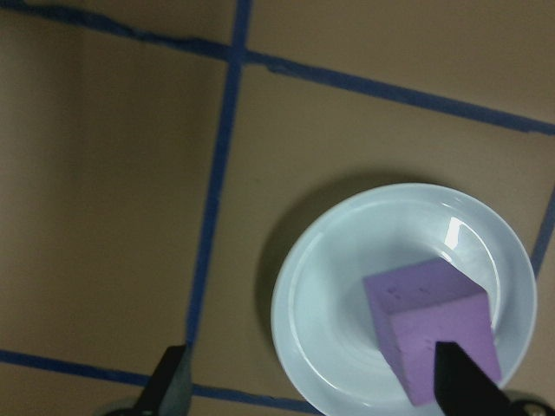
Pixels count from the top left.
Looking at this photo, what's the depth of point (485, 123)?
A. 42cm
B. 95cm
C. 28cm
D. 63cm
C
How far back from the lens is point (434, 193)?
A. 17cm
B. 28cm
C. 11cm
B
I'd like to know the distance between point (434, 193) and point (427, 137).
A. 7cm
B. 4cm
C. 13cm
B
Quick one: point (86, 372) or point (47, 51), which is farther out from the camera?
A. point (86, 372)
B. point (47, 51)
A
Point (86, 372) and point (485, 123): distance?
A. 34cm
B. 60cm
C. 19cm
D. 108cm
A
